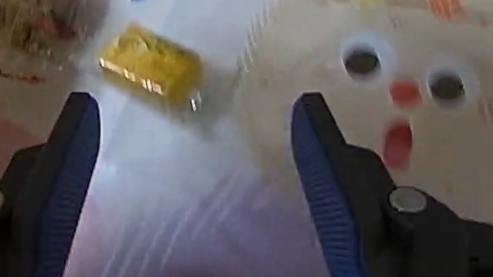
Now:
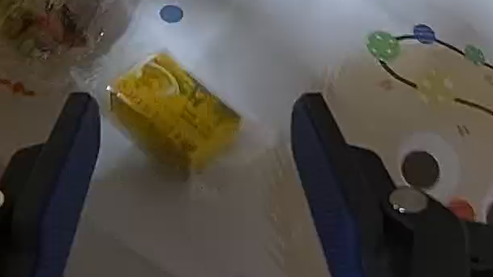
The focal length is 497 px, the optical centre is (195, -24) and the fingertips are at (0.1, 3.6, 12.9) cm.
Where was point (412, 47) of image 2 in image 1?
out of view
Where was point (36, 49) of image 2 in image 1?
[41, 48]
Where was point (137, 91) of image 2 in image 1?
[117, 57]
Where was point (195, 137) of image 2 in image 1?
[165, 78]
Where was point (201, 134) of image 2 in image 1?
[169, 74]
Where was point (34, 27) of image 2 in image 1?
[34, 33]
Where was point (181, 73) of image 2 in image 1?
[147, 35]
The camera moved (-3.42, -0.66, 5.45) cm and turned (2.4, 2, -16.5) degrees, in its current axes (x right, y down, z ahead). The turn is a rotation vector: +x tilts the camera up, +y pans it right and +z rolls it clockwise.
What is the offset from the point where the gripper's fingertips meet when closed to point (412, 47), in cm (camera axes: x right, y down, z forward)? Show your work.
Same point in image 1: out of view, so can't triangulate
Estimated depth ~ 21.9 cm
Right of the camera ~ 10.3 cm
Down from the camera ~ 3.4 cm
Offset = (right, down, depth) - fingertips = (10.3, 3.4, 21.9) - (0.1, 3.6, 12.9) = (10.2, -0.2, 9.0) cm
Is that point where the fingertips would close? no
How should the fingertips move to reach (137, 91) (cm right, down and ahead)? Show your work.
Same point in image 1: (117, 57)
Lens distortion: small
Corrected for the turn = (117, 57) rotated by (-2.4, -2, 16.5) degrees = (76, 50)
Shift in x = 76 - 137 = -61 px
Pixels from centre = 76 - 195 = -119 px
Depth = (focal length * move right - pixels from centre * move ahead) / shift = (497 * (-3.42) - (-119) * 5.45) / (-61) = (-1699.74 - (-648.55)) / (-61) = -1051.19 / (-61) = 17.2 cm
Right of the camera = (x - centre x) * depth / focal length = (137 - 195) * 17.2 / 497 = -2.0 cm
Down from the camera = (y - centre y) * depth / focal length = (91 - (-24)) * 17.2 / 497 = 4.0 cm
Offset = (right, down, depth) - fingertips = (-2.0, 4.0, 17.2) - (0.1, 3.6, 12.9) = (-2.1, 0.4, 4.3) cm
Is that point where the fingertips would close? no
